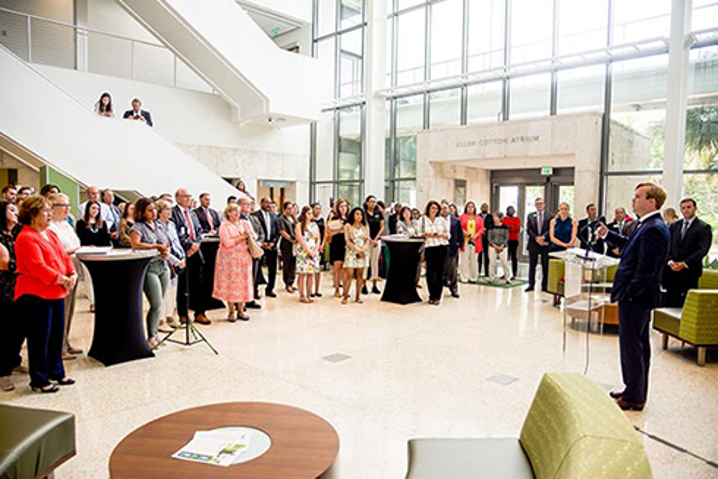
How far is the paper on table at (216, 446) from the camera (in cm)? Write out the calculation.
Opposite edges: (172, 456), (251, 433)
True size: about 38.3 cm
Size in the image = sqrt((251 - 172)^2 + (456 - 433)^2) = 82 px
Focal length: about 510 px
Depth = focal length * true size / size in the image = 510 * 38.3 / 82 = 238.2 cm
